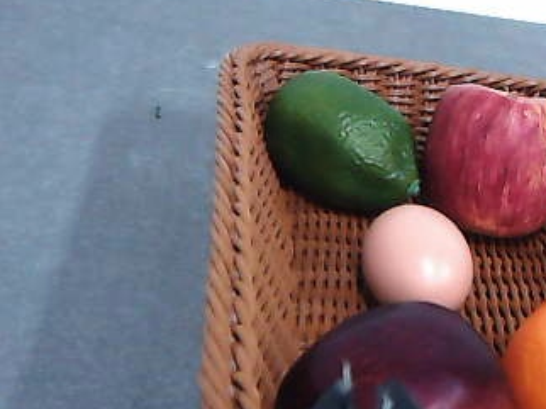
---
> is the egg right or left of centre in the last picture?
right
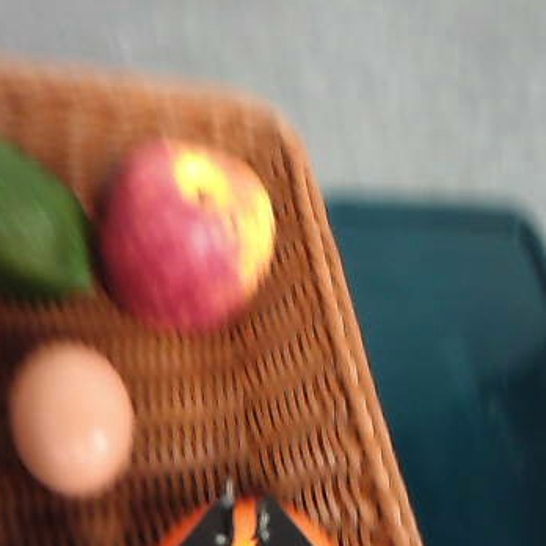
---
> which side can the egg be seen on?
left
